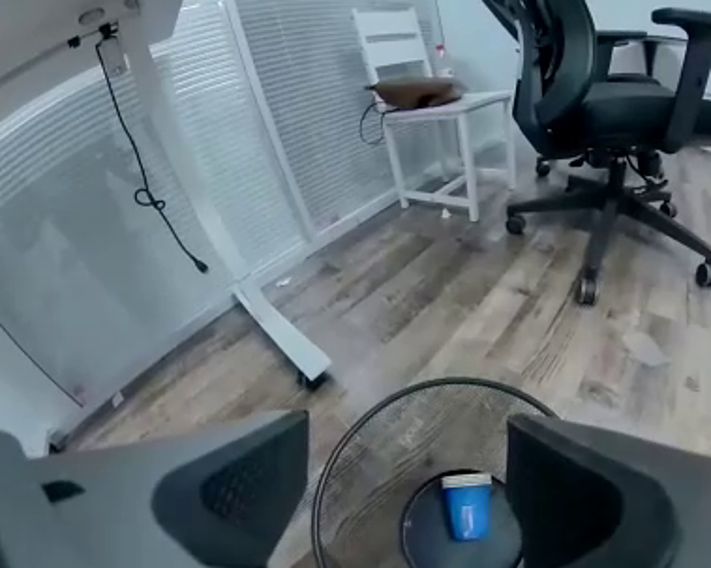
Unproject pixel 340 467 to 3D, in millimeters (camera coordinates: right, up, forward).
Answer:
(-36, -332, 464)

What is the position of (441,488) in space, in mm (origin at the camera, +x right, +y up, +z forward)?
(125, -326, 375)

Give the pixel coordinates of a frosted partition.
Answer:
[83,179]

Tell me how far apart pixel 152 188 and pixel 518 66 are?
3.530 ft

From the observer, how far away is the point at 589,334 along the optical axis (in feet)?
1.549

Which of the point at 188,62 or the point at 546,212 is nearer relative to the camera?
the point at 188,62

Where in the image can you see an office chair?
(599, 64)

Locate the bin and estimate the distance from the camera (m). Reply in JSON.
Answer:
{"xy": [347, 527], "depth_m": 0.379}

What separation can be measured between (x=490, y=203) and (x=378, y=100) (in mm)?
618

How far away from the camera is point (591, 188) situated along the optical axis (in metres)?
0.632

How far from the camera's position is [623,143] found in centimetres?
38.7

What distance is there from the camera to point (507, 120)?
93.3 cm

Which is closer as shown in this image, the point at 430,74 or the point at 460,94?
the point at 460,94

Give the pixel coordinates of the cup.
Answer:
(468,507)

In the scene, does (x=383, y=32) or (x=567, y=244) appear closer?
(x=567, y=244)

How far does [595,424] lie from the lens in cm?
34.4

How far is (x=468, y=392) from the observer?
1.619 feet

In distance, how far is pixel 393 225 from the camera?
114.3 centimetres

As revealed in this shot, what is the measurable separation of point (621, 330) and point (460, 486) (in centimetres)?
48.1

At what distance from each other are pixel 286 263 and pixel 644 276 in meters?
1.185

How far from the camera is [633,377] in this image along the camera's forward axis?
364mm
